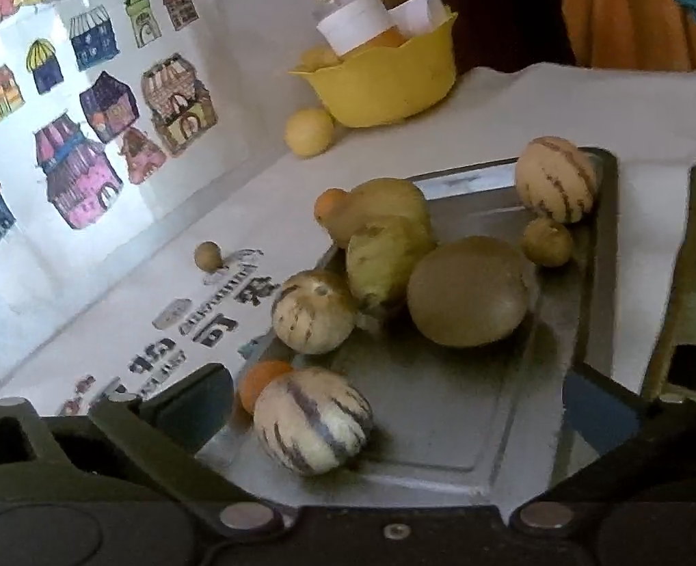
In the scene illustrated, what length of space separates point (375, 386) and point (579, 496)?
210 mm

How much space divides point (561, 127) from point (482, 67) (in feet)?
1.058

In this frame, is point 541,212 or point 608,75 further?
point 608,75

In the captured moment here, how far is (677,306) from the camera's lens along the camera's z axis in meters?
0.222

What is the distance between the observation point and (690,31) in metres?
0.571

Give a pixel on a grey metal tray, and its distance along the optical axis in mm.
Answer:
[529,431], 202 mm

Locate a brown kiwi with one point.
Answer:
[467,301]

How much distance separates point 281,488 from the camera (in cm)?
23.6

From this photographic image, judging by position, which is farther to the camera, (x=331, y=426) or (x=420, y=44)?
(x=420, y=44)

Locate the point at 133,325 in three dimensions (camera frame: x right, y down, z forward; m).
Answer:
(-0.196, 0.040, 0.438)

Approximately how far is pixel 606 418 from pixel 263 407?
0.528 feet

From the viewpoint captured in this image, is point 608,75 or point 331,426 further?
point 608,75

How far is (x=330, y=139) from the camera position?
60.5cm

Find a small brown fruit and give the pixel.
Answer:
[208,255]

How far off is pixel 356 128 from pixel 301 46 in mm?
146

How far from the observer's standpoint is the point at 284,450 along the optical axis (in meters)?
0.216

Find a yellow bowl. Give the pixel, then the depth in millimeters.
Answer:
(385,76), 525 millimeters

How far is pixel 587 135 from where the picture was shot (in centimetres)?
39.4

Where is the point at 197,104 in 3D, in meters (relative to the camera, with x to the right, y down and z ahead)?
(-0.177, -0.202, 0.551)

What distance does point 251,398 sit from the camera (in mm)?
268

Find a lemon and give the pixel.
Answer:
[310,130]

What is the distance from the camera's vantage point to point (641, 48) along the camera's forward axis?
0.644m
